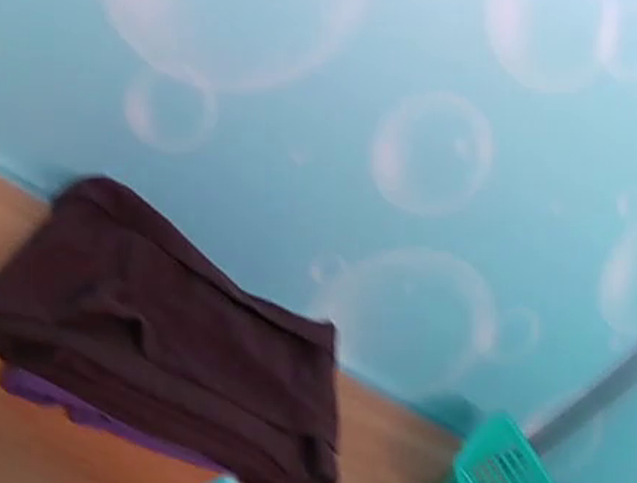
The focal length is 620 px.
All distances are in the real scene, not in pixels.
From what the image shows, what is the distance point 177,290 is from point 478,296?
43.6cm

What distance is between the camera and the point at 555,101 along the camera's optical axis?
68.5 cm

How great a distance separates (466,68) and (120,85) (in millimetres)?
382

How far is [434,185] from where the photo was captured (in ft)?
2.41

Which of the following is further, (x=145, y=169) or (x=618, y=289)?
(x=618, y=289)

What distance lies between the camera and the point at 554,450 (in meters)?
0.99

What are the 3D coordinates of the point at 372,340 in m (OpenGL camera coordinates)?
(0.077, -0.137, -0.859)

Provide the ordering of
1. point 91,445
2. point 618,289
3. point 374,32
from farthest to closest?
1. point 618,289
2. point 374,32
3. point 91,445

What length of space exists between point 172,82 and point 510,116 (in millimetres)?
389

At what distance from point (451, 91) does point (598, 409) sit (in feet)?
2.04

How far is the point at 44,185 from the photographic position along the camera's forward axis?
685 millimetres

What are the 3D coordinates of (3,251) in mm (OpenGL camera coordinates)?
(-306, -6, -548)

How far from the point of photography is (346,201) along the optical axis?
73.8cm

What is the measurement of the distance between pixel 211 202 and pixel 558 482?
0.75 meters

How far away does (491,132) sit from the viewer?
703mm

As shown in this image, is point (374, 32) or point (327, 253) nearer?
point (374, 32)

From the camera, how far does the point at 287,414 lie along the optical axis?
1.790ft

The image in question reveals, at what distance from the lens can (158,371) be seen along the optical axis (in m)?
0.50

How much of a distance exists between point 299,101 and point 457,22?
0.20 meters

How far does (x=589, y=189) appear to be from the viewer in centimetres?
75.4

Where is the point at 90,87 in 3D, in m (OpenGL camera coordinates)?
(-0.244, 0.173, -0.628)

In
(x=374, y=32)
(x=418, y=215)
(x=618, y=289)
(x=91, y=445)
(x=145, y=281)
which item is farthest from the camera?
(x=618, y=289)

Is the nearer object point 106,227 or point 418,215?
point 106,227
